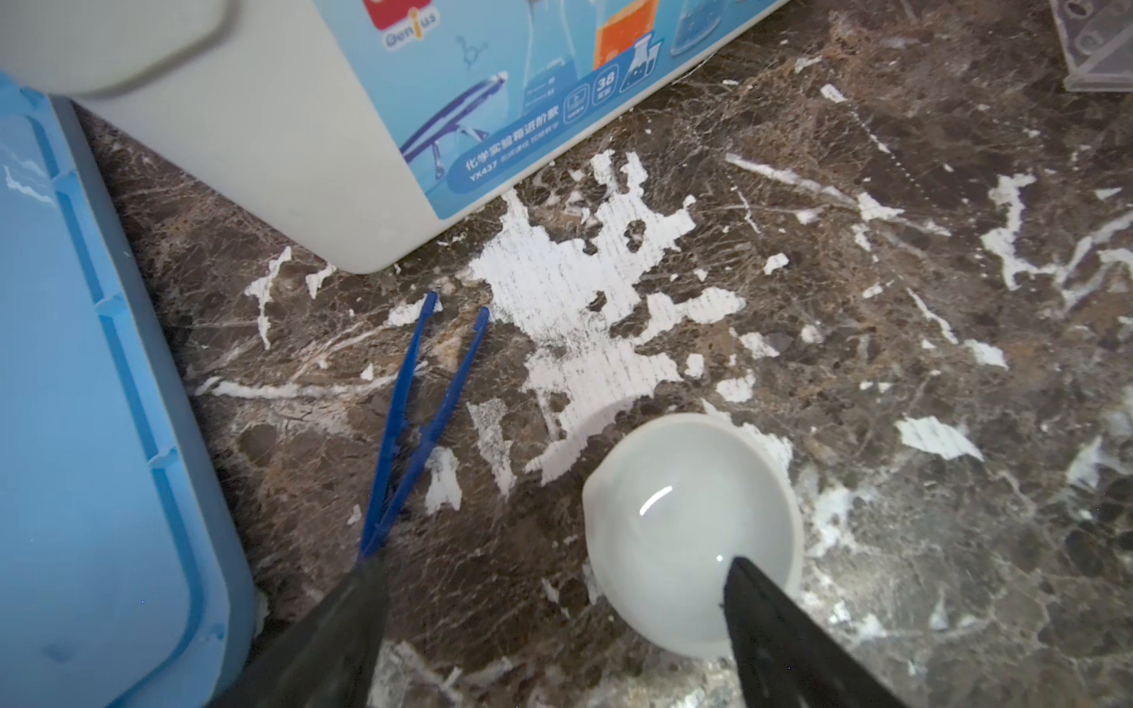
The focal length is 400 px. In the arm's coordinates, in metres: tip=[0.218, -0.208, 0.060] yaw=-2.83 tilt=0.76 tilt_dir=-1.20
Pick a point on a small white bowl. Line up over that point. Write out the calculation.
Small white bowl: at (690, 502)
Going straight down, the gripper lands at: (557, 546)
Offset right in the picture ≈ 0.045 m
Offset up in the picture ≈ 0.014 m
Picture right, in the arm's axes = (cos(yaw), sin(yaw)) = (cos(-2.83), sin(-2.83)) = (-0.952, -0.307)
Picture up, in the arm's axes = (-sin(yaw), cos(yaw)) = (0.307, -0.952)
Move = offset right · picture right + offset up · picture up = 0.045 · (-0.952, -0.307) + 0.014 · (0.307, -0.952) = (-0.039, -0.027) m
Goal = tip + move = (0.218, -0.208) + (-0.039, -0.027) = (0.179, -0.235) m
Length of the move = √((-0.039)² + (-0.027)²) = 0.047 m
Lined up already (within 0.02 m)? 0.047 ≥ 0.02, so no
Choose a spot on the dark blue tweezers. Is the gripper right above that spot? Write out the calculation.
Dark blue tweezers: at (383, 512)
Going straight down, the gripper lands at: (557, 546)
Offset right in the picture ≈ -0.065 m
Offset up in the picture ≈ 0.011 m
Picture right, in the arm's axes = (cos(yaw), sin(yaw)) = (cos(-2.83), sin(-2.83)) = (-0.952, -0.307)
Picture up, in the arm's axes = (-sin(yaw), cos(yaw)) = (0.307, -0.952)
Move = offset right · picture right + offset up · picture up = -0.065 · (-0.952, -0.307) + 0.011 · (0.307, -0.952) = (0.065, 0.009) m
Goal = tip + move = (0.218, -0.208) + (0.065, 0.009) = (0.283, -0.199) m
Length of the move = √(0.065² + 0.009²) = 0.066 m
Lined up (within 0.02 m)? 0.066 ≥ 0.02, so no
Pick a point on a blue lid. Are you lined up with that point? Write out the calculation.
Blue lid: at (127, 593)
Going straight down, the gripper lands at: (557, 546)
Offset right in the picture ≈ -0.160 m
Offset up in the picture ≈ -0.016 m
Picture right, in the arm's axes = (cos(yaw), sin(yaw)) = (cos(-2.83), sin(-2.83)) = (-0.952, -0.307)
Picture up, in the arm's axes = (-sin(yaw), cos(yaw)) = (0.307, -0.952)
Move = offset right · picture right + offset up · picture up = -0.160 · (-0.952, -0.307) + (-0.016) · (0.307, -0.952) = (0.147, 0.064) m
Goal = tip + move = (0.218, -0.208) + (0.147, 0.064) = (0.365, -0.144) m
Length of the move = √(0.147² + 0.064²) = 0.160 m
Lined up (within 0.02 m)? 0.160 ≥ 0.02, so no
